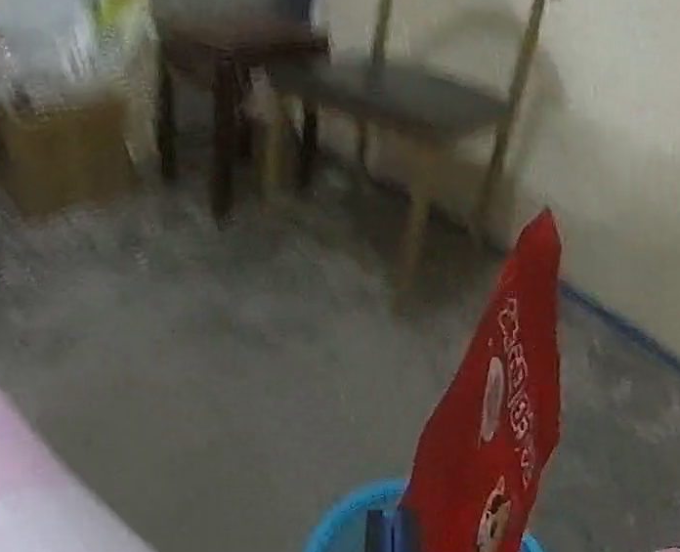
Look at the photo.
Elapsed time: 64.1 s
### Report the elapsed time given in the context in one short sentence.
The elapsed time is 64.1 s.

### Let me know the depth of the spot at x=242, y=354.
1.052m.

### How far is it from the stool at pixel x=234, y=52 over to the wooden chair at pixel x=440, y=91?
0.426m.

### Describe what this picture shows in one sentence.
A red packet with pale lettering and a cartoon face stands over a blue round-rimmed container, with a chair, a dark wooden piece of furniture and a brown box on a grey floor behind it.

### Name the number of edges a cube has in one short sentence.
A cube has twelve edges.

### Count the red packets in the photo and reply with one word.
One

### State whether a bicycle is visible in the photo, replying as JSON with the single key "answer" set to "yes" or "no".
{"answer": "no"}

